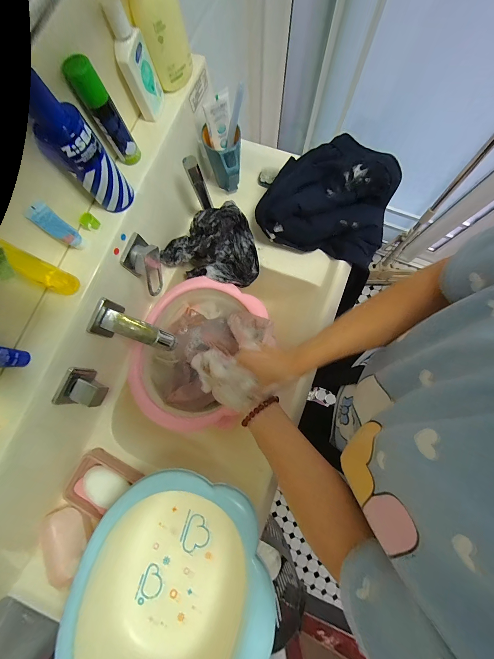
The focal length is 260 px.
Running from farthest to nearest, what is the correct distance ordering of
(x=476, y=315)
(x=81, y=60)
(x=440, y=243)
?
(x=440, y=243), (x=81, y=60), (x=476, y=315)

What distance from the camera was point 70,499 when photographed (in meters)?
0.460

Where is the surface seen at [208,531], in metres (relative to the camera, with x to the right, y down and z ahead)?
(-0.070, 0.363, 0.468)

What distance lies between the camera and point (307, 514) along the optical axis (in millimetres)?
293

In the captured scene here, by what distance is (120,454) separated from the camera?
502mm

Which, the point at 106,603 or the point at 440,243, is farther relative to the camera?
the point at 440,243

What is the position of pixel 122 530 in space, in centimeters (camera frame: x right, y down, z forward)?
(-21.2, 34.2, 44.3)

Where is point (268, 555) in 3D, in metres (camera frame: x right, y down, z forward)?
(0.086, 0.918, 1.061)

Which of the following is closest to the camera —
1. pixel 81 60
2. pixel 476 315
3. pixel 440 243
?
pixel 476 315

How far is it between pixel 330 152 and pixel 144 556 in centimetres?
81.4

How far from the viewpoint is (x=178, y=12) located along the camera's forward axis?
369mm

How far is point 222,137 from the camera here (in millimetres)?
506

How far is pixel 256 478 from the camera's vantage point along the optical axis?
558 millimetres

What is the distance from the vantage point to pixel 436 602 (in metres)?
0.166

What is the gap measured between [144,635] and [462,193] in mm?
1513

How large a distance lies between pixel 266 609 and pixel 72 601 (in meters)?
0.272

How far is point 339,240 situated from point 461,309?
318 mm

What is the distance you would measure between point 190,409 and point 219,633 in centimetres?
35.8

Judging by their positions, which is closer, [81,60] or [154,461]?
[81,60]

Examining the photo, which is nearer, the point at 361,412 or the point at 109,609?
the point at 361,412

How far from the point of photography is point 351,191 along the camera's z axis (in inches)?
19.07

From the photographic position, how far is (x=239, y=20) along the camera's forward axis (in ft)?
2.253

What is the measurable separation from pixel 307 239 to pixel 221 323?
0.254 metres
